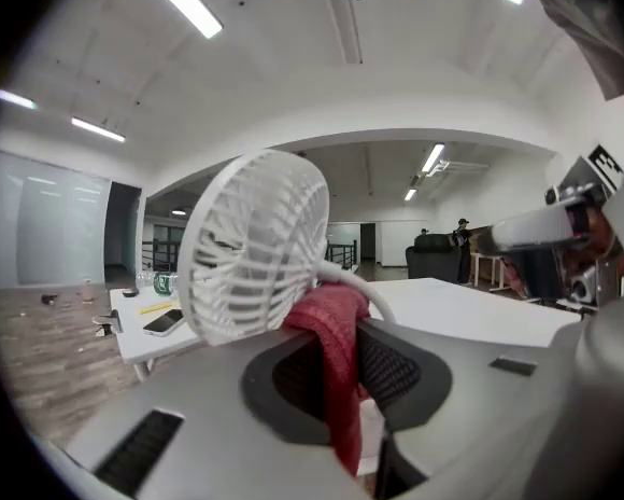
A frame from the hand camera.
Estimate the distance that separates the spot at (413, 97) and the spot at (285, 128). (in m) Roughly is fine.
Roughly 1.52 m.
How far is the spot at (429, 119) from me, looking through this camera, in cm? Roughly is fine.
Roughly 105 cm.
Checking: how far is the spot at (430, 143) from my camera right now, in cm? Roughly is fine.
Roughly 261 cm.
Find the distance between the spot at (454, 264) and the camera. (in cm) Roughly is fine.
Roughly 105 cm.
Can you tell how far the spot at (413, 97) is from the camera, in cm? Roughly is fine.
Roughly 108 cm.
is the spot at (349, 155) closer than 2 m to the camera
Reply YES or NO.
NO.
